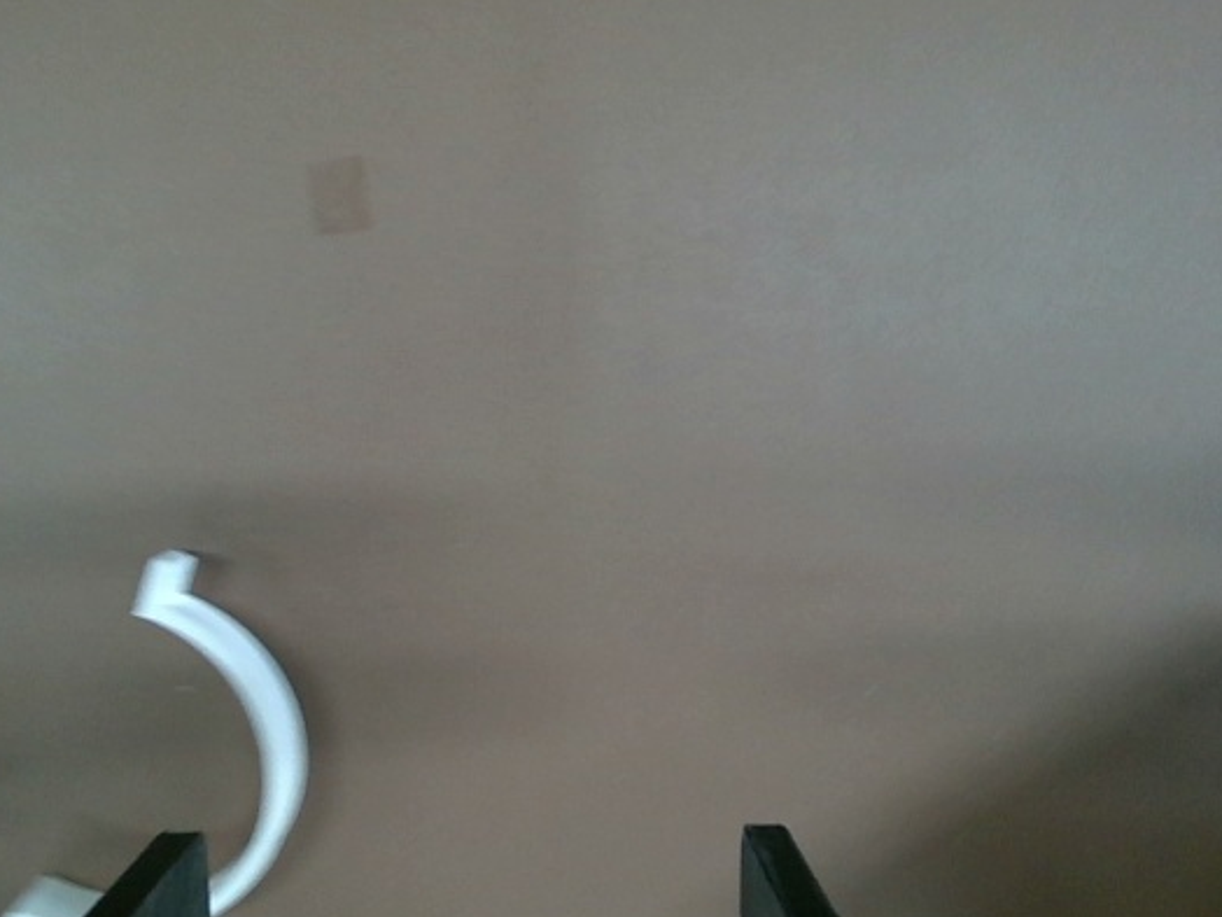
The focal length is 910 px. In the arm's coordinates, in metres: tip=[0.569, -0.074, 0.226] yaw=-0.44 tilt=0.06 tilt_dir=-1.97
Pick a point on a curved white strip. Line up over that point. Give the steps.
Curved white strip: pixel (283, 740)
Where the gripper would land: (512, 568)
Gap right in the image ≈ -0.103 m
Gap up in the image ≈ -0.075 m
Image right, in the arm's axes = (cos(yaw), sin(yaw)) = (cos(-0.44), sin(-0.44)) = (0.905, -0.426)
Image up, in the arm's axes = (-sin(yaw), cos(yaw)) = (0.426, 0.905)
Move = gap right × image right + gap up × image up = -0.103 × (0.905, -0.426) + (-0.075) × (0.426, 0.905) = (-0.125, -0.024) m
Target = tip + move = (0.569, -0.074) + (-0.125, -0.024) = (0.444, -0.098) m
Distance to move = √((-0.125)² + (-0.024)²) = 0.127 m
Already lined up (within 0.02 m)? 0.127 ≥ 0.02, so no
